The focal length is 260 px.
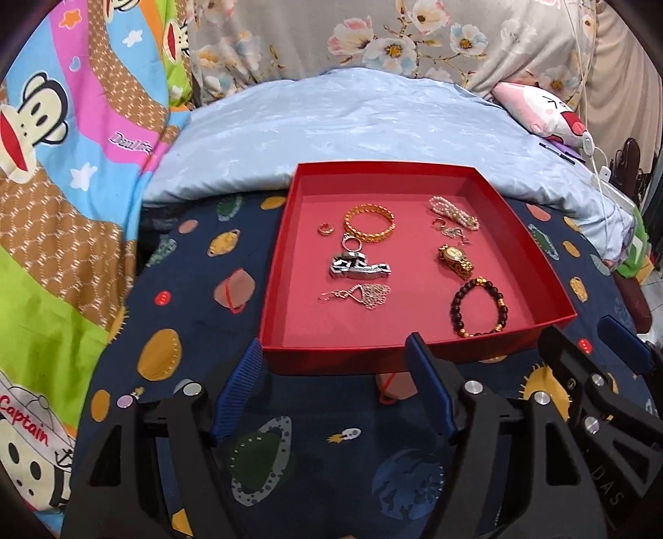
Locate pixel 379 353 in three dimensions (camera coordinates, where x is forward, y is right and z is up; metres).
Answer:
(0.140, 0.028, -0.049)

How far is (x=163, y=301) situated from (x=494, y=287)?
13.08 inches

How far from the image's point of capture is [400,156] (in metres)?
0.337

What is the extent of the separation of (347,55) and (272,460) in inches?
45.35

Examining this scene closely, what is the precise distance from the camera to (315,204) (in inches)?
12.32

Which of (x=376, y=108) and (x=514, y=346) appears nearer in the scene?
(x=514, y=346)

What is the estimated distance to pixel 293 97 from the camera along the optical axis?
65.9 centimetres

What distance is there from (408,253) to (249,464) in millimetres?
235

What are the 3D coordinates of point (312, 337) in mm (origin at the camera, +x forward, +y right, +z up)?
(194, -15, -53)

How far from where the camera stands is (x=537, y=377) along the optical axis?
0.149 metres

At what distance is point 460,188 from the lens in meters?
0.313

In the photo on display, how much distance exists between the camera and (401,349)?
13.7 centimetres

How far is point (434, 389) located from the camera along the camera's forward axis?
0.250 ft

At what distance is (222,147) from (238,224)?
19.4 cm

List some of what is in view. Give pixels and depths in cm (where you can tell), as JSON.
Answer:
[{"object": "silver link bracelet", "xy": [358, 267]}, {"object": "dark bead bracelet", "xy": [480, 307]}, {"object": "pearl bracelet", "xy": [453, 211]}, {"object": "pale blue pillow", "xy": [352, 124], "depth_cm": 43.5}, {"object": "cartoon monkey blanket", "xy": [62, 186]}, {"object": "gold watch", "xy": [456, 259], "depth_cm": 22.3}]

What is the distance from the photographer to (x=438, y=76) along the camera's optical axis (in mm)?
774

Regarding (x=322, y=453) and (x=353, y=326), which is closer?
(x=322, y=453)

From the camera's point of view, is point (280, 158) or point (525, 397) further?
point (280, 158)
